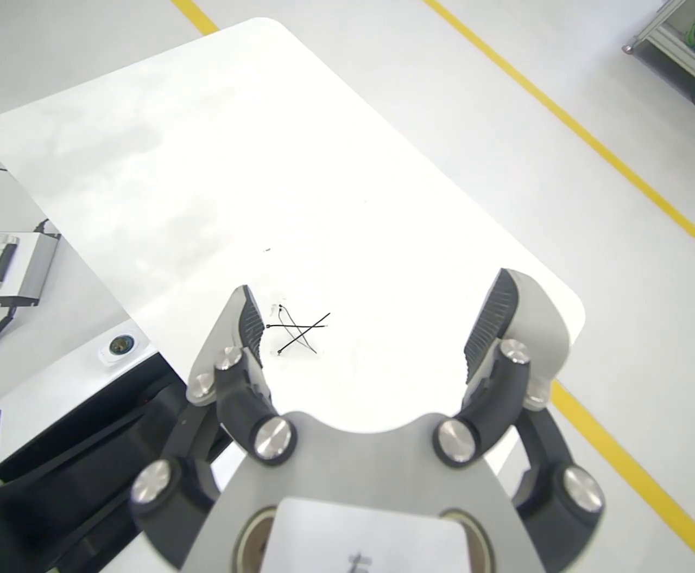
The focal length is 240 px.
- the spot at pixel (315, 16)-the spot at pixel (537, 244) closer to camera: spot at pixel (537, 244)
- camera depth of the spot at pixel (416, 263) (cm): 46
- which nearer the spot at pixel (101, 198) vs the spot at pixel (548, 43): spot at pixel (101, 198)
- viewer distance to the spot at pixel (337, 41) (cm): 156
